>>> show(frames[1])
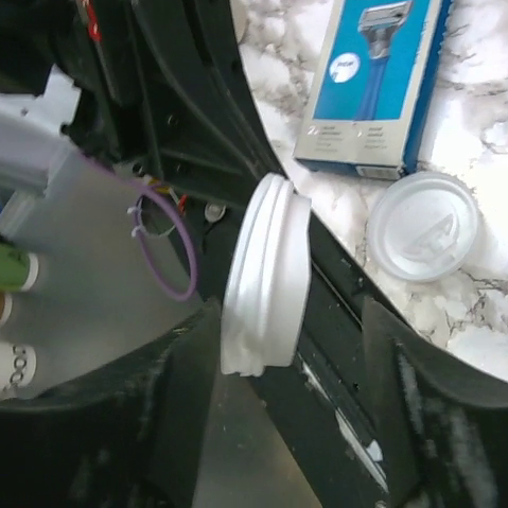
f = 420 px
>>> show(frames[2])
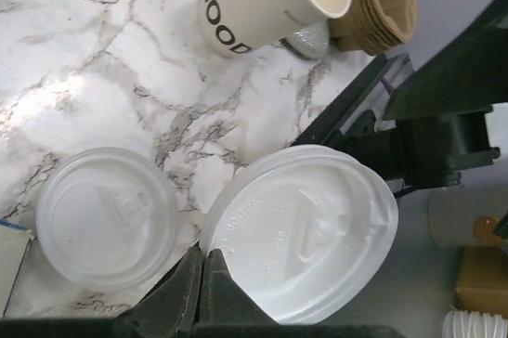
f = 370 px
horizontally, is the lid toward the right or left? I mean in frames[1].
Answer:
right
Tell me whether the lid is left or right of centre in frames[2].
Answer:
left
